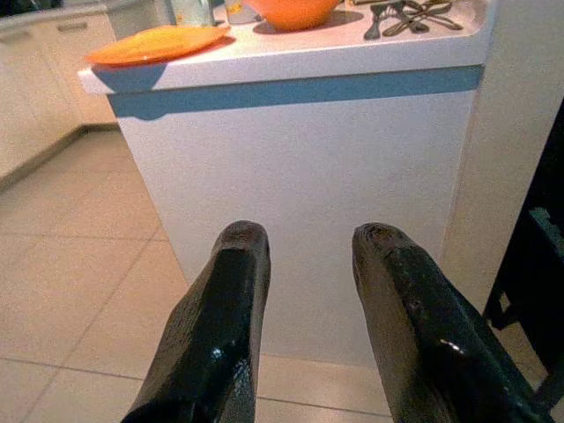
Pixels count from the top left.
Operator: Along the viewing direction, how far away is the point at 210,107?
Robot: Looks like 53.6 centimeters.
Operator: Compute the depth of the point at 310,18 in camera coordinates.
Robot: The depth is 55.1 centimeters.
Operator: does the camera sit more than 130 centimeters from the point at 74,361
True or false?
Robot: False
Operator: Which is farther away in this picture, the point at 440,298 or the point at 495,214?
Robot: That would be the point at 495,214.
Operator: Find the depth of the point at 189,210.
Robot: The point at 189,210 sits about 67.4 centimeters away.
